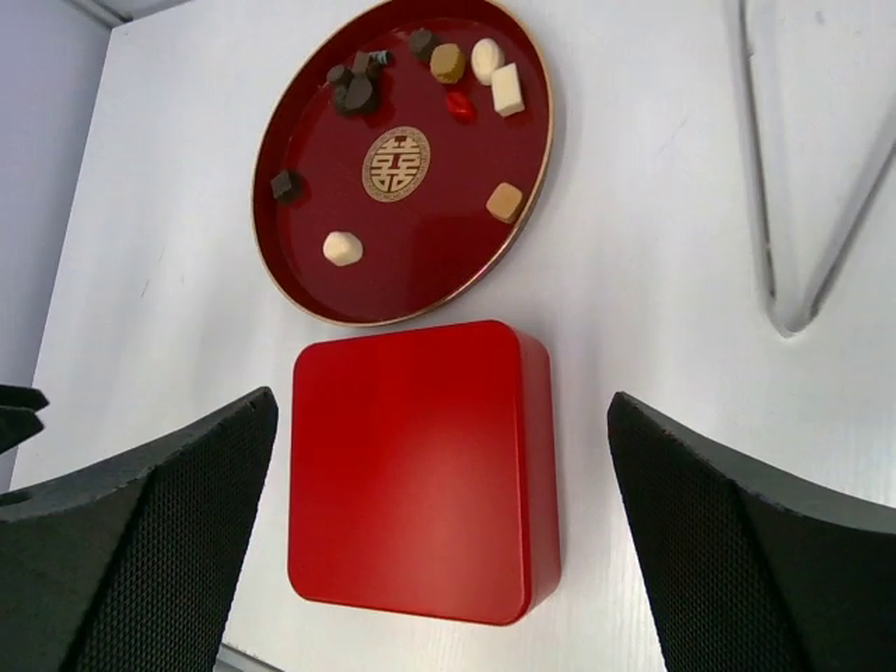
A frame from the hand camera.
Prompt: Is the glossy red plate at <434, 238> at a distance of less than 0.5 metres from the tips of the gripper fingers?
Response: yes

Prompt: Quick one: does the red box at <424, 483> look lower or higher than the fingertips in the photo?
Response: The red box at <424, 483> is lower in the photo.

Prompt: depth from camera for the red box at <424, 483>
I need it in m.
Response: The depth is 0.35 metres.

